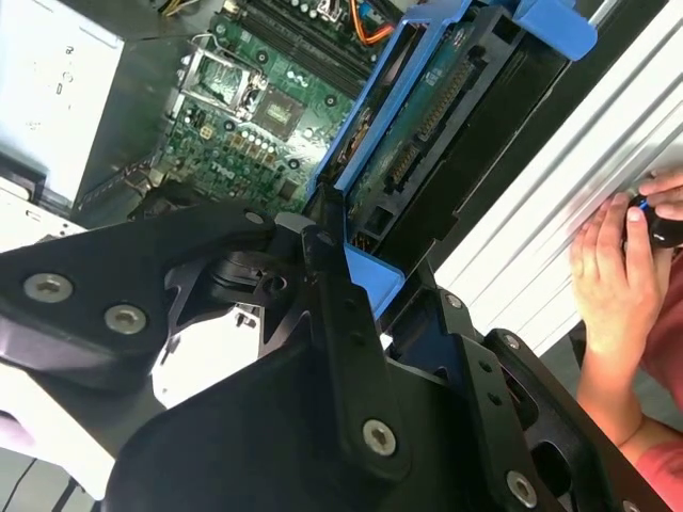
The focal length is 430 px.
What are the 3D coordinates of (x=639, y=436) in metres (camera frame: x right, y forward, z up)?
(0.416, 0.580, -0.253)

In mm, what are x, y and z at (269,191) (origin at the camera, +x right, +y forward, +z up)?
(-76, 459, 68)

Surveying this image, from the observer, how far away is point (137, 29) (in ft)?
0.970

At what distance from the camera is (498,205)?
0.475m

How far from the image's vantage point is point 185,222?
3.74 inches

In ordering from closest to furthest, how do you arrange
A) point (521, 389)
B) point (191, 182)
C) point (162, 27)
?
point (521, 389) → point (162, 27) → point (191, 182)

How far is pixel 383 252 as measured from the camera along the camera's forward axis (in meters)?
0.130

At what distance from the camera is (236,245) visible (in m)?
0.102

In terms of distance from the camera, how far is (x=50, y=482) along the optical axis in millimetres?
1190

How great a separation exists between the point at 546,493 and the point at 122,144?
1.237 ft

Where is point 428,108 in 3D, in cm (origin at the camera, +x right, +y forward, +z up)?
(2.5, 11.7, 4.0)

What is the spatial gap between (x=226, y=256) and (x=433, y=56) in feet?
0.286

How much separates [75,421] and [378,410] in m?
0.045

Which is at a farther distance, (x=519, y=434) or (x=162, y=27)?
(x=162, y=27)

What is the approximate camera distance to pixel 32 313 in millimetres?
60

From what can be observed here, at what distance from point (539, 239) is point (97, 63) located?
0.462 m

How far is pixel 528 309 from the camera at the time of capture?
0.541 meters

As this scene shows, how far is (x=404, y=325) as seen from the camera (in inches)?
4.99

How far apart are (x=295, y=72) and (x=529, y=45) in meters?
0.329

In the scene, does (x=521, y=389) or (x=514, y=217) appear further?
(x=514, y=217)

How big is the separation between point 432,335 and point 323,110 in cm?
34.5

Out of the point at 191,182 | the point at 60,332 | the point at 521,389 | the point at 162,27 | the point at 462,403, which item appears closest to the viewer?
the point at 60,332

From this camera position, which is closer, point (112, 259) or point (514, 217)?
point (112, 259)
